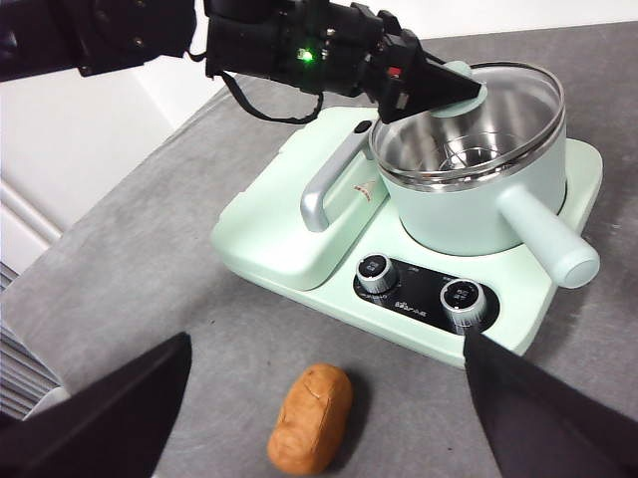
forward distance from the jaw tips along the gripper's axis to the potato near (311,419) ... 18.2 cm.
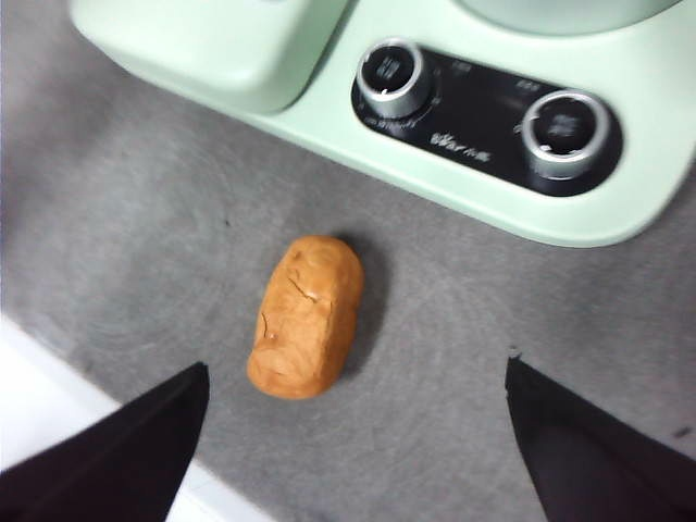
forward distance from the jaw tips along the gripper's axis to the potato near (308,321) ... 12.5 cm.
